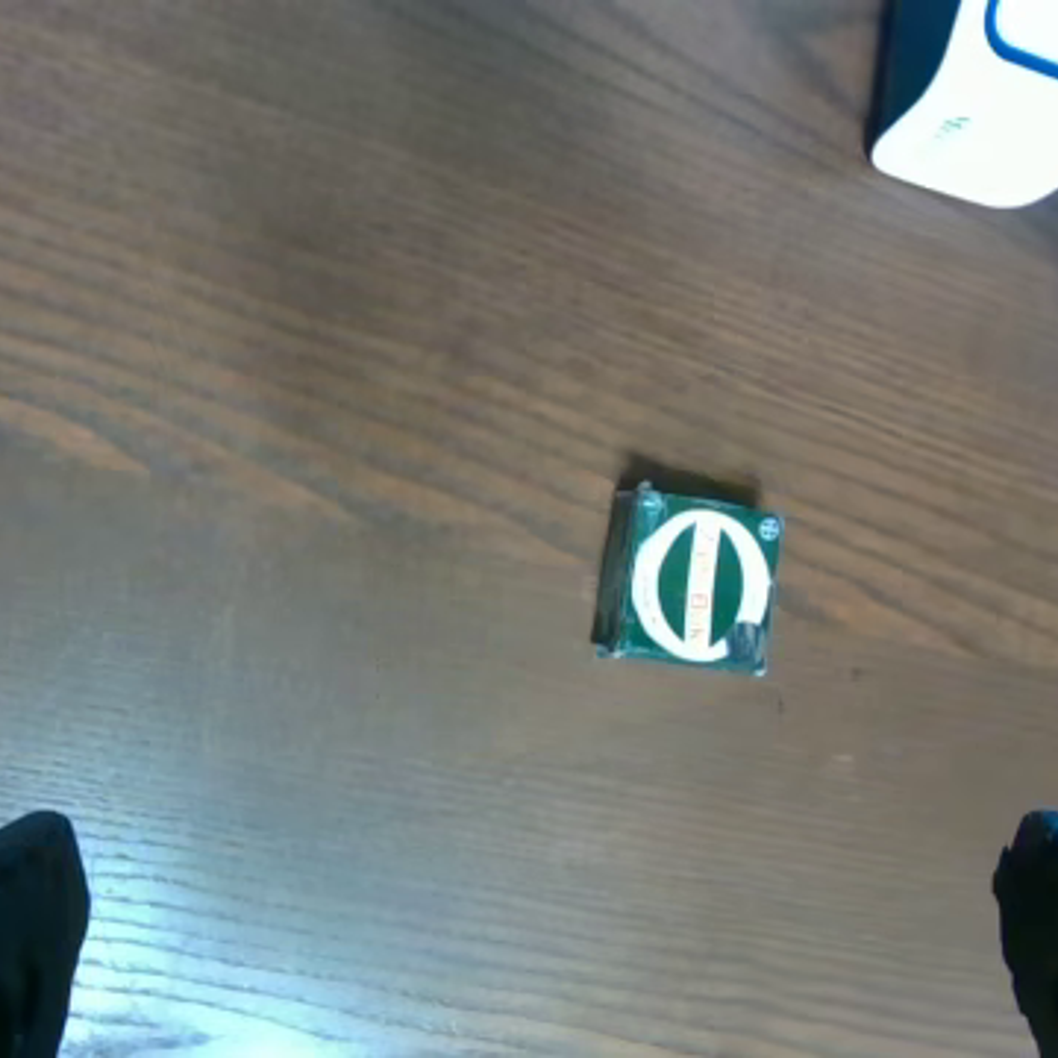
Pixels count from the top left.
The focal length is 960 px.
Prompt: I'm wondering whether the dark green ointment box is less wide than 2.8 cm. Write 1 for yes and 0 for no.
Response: 0

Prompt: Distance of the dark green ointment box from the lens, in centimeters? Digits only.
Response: 36.0

